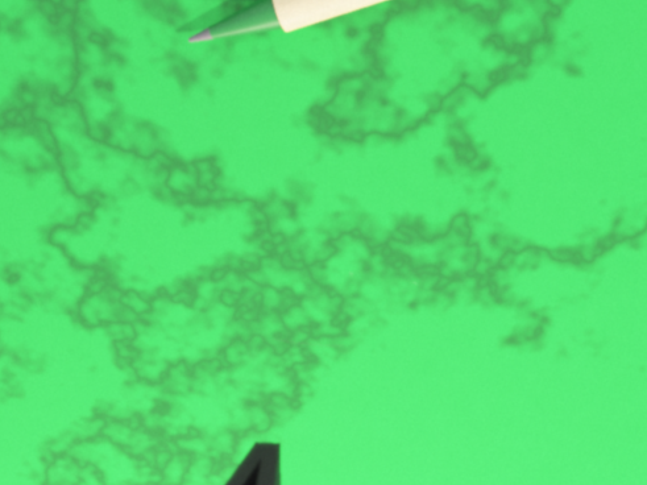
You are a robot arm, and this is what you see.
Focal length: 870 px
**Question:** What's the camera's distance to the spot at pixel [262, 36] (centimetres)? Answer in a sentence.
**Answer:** Its depth is about 33.9 centimeters.

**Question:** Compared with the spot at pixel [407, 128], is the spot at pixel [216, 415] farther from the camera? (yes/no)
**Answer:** yes

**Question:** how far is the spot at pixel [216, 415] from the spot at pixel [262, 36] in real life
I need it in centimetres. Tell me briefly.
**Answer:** About 20.5 centimeters.

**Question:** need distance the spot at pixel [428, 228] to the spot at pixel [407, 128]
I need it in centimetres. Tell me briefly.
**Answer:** Around 4.9 centimeters, point to point.

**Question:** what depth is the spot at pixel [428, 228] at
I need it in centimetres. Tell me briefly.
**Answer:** Maybe 38.3 centimeters.

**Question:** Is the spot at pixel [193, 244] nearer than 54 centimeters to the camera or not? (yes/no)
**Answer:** yes

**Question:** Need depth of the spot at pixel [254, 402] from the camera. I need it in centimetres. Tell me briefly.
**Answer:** 44.4 centimeters from the camera.

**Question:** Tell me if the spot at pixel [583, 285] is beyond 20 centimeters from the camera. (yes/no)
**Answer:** yes

